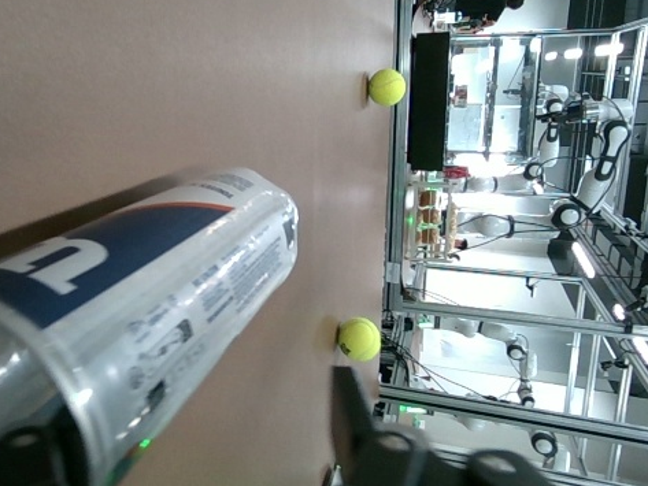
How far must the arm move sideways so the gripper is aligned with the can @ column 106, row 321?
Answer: Left by 3.0 cm.
